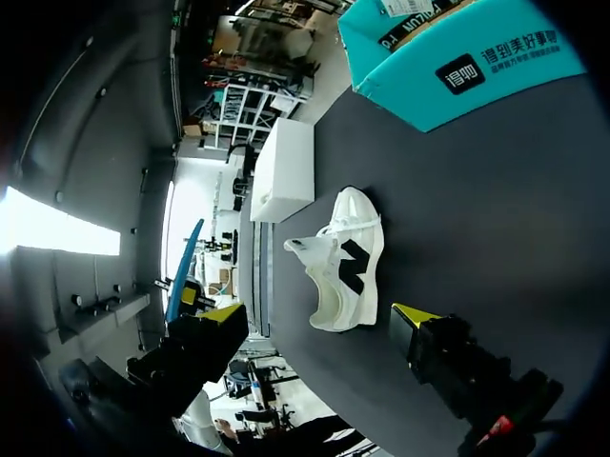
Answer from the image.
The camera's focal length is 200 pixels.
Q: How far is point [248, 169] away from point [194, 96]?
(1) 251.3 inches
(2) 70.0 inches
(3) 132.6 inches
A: 2
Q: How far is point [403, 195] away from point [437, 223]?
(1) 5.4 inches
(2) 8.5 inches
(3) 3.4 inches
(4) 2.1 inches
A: 3
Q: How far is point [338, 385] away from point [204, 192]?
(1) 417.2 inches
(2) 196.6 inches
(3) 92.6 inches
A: 2
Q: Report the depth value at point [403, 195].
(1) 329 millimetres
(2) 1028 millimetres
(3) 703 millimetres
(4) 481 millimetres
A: 1
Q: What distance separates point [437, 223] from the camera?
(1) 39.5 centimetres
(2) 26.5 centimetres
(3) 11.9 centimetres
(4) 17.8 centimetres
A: 2
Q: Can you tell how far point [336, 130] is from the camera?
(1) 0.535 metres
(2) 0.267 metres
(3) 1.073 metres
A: 1
